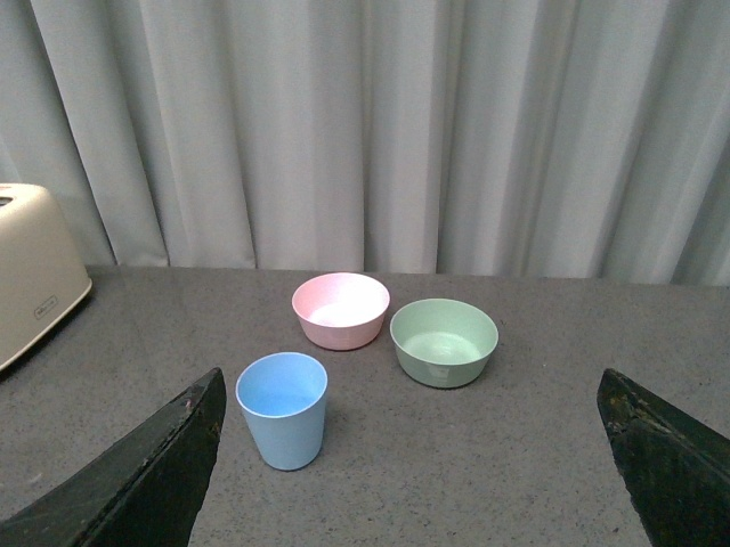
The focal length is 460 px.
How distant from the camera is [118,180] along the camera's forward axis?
0.645m

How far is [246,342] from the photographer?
1.864ft

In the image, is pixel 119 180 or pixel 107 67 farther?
pixel 119 180

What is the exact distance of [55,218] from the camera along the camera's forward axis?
0.574m

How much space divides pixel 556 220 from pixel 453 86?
0.258m

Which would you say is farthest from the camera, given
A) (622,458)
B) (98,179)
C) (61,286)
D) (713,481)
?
(98,179)

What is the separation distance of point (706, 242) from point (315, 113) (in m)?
0.616

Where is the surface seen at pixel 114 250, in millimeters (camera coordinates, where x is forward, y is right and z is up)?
(724, -403, 46)

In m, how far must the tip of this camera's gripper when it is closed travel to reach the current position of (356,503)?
0.326

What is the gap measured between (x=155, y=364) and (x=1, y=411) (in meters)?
0.152

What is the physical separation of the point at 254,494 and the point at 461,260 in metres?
0.478

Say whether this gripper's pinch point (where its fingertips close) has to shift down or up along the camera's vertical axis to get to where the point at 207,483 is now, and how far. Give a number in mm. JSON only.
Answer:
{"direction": "down", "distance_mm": 19}

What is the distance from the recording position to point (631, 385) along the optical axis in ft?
0.299

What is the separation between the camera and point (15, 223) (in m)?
0.518

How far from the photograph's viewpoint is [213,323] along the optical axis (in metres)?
0.604

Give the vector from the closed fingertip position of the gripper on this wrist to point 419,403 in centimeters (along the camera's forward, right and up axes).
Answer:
(37.6, 4.8, -10.9)

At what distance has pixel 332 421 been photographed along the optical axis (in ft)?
1.499

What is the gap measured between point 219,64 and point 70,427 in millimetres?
455

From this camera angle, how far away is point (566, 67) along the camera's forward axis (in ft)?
1.934

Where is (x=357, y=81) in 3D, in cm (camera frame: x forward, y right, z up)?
(58.0, -1.0, 25.4)

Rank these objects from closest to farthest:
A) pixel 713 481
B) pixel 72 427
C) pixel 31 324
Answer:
pixel 713 481 → pixel 72 427 → pixel 31 324

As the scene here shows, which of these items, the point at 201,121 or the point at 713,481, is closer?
the point at 713,481

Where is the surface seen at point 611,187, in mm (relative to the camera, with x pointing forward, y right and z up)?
(633, 346, 129)

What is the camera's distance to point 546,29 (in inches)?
21.55

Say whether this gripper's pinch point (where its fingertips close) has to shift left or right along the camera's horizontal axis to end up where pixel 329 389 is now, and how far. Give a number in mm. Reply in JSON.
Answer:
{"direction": "left", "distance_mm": 48}

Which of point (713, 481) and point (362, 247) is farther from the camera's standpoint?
point (362, 247)

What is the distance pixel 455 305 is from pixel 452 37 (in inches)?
13.17
